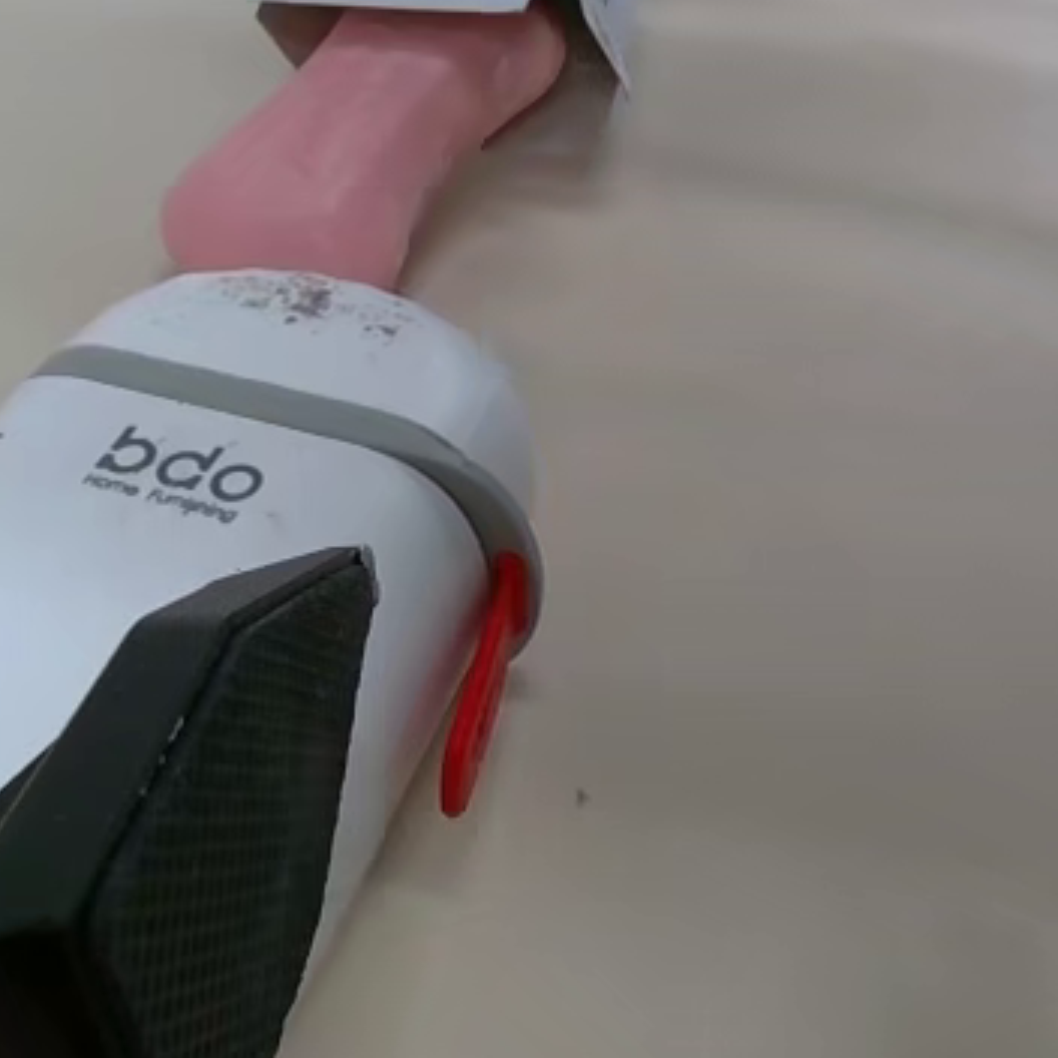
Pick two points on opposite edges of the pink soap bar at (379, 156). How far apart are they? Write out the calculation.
Physical span ≈ 3.7 cm
Edge pixels: (296, 74), (426, 203)
Span in pixels = √((426 − 296)² + (203 − 74)²) = 183 px
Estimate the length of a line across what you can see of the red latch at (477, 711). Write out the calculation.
Physical span ≈ 3.3 cm
Edge pixels: (449, 816), (519, 557)
Span in pixels = √((519 − 449)² + (816 − 557)²) = 268 px
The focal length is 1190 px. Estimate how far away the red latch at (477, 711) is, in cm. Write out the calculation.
Depth = focal length × physical span / span in pixels = 1190 × 3.3 / 268 = 14.7 cm
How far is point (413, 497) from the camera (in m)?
0.138
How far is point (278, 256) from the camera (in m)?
0.208
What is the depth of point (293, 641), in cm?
8.2
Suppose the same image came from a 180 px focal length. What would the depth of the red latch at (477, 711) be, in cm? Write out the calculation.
Depth = focal length × physical span / span in pixels = 180 × 3.3 / 268 = 2.2 cm
